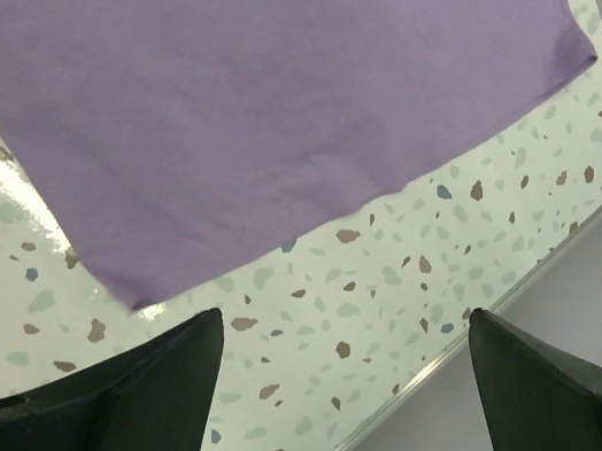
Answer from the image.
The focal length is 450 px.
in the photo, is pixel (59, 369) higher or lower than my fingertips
Pixel (59, 369) is lower in the photo.

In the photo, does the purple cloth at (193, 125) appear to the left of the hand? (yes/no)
Yes.

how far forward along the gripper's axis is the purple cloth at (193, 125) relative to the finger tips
Moving straight along its axis, the tool tip reaches the level of the purple cloth at (193, 125) after 21 centimetres.

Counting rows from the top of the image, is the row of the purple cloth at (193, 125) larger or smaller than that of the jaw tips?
The row number is smaller for the purple cloth at (193, 125).

